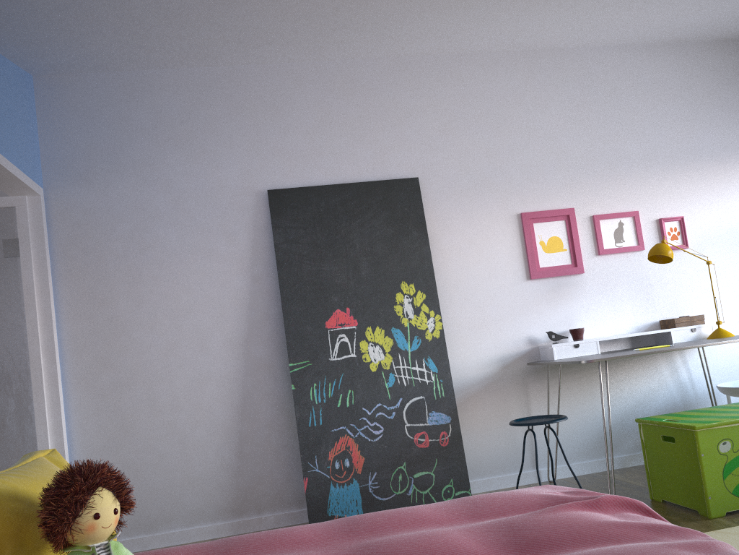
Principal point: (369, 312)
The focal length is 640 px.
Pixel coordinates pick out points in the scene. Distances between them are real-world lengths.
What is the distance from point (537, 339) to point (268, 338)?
1.71 meters

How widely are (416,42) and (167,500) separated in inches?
121

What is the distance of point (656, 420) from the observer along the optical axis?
3.19 meters

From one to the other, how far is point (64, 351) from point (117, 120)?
4.62ft

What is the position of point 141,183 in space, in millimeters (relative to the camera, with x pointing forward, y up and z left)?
(3830, 775, 1369)

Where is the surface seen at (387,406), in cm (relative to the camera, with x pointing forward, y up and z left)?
(376, -55, -10)

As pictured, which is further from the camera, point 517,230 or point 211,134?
point 517,230

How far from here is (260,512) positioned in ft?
12.3

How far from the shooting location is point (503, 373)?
4.07 metres

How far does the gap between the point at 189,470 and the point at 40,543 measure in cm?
250

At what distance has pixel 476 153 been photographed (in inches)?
165

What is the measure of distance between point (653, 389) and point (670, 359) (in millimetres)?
241

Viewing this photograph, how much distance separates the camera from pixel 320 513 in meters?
3.59

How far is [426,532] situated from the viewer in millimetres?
1552

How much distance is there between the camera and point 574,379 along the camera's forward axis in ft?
13.6

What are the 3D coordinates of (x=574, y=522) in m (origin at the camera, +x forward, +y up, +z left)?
(1.46, -0.48, -0.47)

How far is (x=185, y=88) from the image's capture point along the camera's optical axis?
392 centimetres

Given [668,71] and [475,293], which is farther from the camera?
[668,71]

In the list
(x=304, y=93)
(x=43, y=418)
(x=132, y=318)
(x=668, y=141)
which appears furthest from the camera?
(x=668, y=141)

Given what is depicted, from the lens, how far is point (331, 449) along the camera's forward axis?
3671 mm

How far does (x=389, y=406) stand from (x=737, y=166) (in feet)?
9.86

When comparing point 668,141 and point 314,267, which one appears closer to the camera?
point 314,267

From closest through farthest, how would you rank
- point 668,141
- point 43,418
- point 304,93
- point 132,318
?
point 43,418
point 132,318
point 304,93
point 668,141
